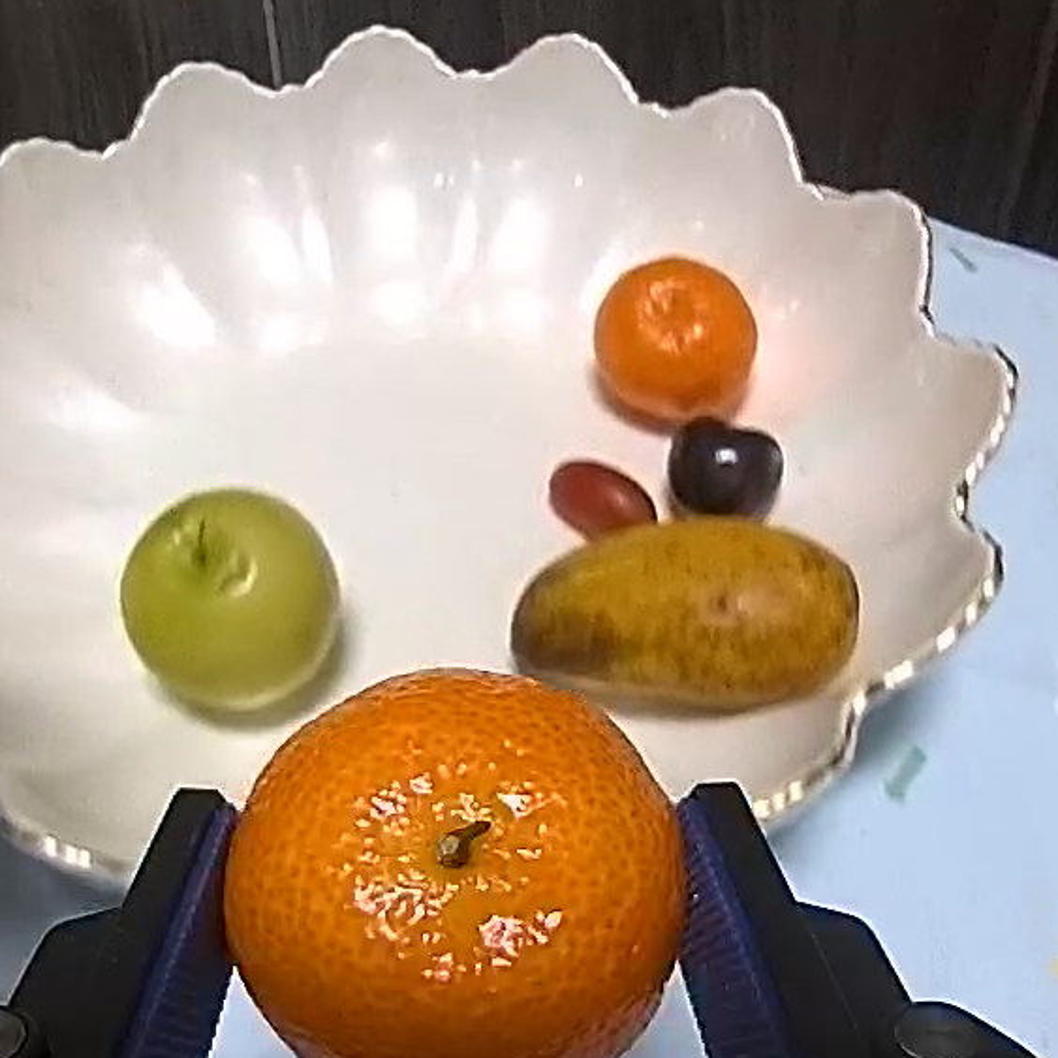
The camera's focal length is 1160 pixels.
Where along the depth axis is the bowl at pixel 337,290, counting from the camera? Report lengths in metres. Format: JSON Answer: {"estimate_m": 0.363}
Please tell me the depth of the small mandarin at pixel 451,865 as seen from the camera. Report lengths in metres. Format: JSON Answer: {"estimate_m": 0.098}
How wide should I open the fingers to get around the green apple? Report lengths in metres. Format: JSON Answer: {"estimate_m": 0.047}
